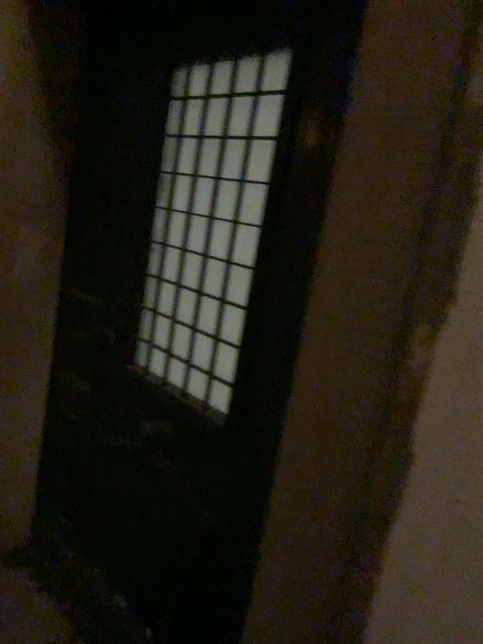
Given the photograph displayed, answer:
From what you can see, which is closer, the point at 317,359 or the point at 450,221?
the point at 450,221

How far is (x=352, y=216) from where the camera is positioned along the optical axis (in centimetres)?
69

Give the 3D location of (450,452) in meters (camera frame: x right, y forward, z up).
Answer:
(0.22, 0.57, -0.15)

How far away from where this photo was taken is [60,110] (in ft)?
5.54

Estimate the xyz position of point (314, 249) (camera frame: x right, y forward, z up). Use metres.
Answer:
(0.15, 1.08, 0.13)

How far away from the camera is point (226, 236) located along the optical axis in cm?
138

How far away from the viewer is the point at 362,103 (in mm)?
676

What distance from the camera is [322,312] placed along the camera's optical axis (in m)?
0.73

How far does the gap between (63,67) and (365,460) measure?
1542 millimetres

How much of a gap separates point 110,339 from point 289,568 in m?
1.10

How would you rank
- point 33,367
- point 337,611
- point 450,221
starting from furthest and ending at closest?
point 33,367 → point 337,611 → point 450,221

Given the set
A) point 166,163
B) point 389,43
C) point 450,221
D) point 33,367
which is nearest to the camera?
point 450,221

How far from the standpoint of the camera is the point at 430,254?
60cm

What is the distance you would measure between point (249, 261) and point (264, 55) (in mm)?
470

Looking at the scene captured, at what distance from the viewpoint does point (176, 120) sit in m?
1.52

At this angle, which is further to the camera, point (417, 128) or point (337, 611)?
point (337, 611)

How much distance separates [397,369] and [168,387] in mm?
977

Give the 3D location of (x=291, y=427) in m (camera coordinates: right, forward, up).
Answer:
(0.07, 0.77, -0.16)

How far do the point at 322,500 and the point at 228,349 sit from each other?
0.66 m

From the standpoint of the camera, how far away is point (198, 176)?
146 cm

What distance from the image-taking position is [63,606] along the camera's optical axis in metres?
1.84

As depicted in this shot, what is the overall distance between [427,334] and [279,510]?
359 millimetres

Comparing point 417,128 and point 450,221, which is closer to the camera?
point 450,221
